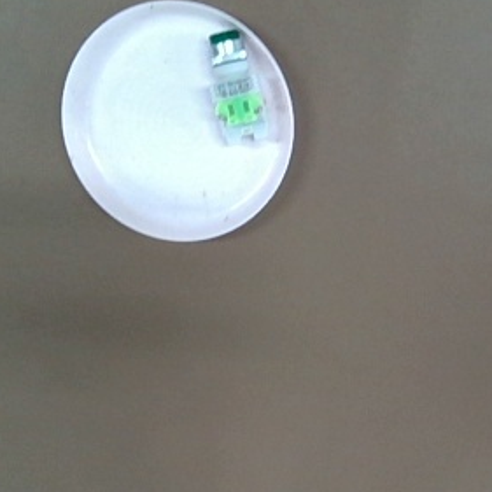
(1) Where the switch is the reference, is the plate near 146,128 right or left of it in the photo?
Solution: Left
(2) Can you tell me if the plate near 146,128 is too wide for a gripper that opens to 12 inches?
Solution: No
